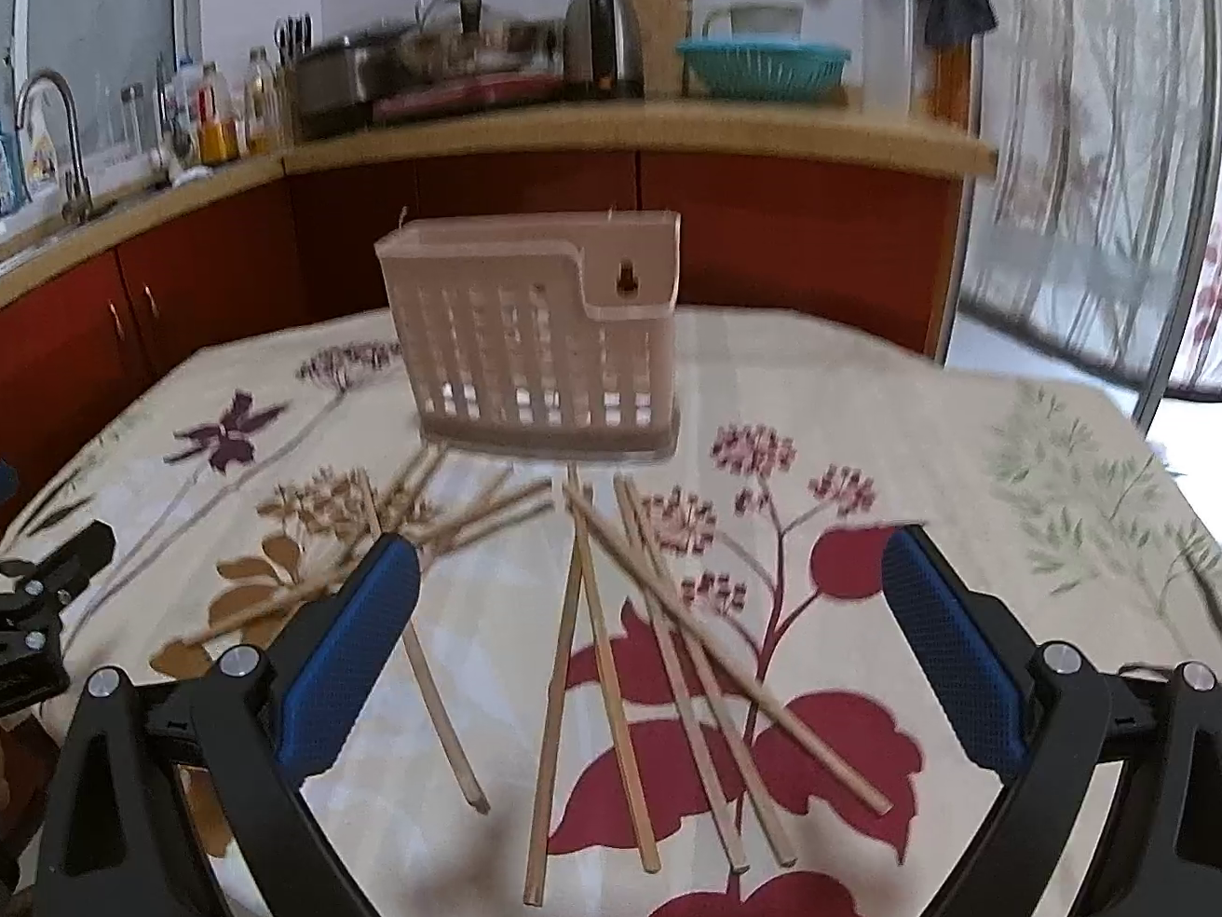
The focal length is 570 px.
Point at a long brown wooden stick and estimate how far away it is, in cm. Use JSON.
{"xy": [613, 543], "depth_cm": 30.3}
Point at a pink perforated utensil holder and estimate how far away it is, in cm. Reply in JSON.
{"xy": [536, 325], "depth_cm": 32.4}
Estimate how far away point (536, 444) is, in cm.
37.2
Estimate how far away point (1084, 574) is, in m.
0.249
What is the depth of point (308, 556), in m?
0.289
